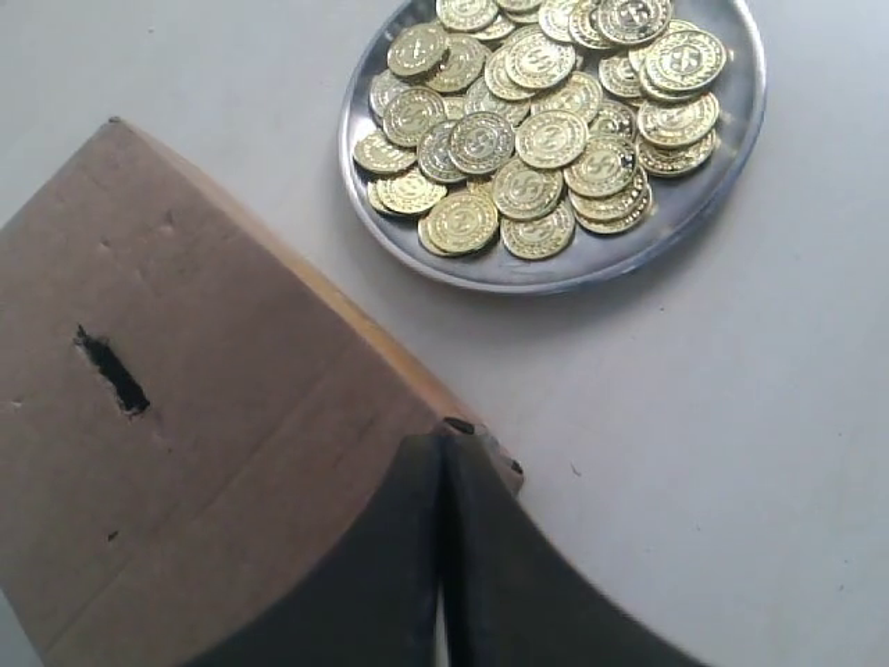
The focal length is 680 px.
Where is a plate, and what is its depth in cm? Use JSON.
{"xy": [689, 200], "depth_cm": 29.9}
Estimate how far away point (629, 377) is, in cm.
28.4
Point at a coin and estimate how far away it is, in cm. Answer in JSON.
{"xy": [550, 139], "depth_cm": 33.3}
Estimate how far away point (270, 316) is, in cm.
22.0
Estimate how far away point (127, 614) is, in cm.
19.9
